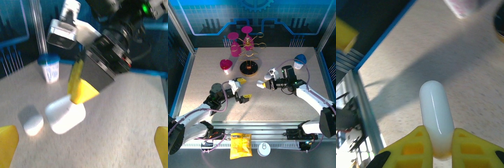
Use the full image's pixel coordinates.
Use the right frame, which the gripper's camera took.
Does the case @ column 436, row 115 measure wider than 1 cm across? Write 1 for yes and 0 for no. 1
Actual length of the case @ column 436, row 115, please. 5.5 cm
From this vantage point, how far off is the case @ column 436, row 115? 9.1 cm
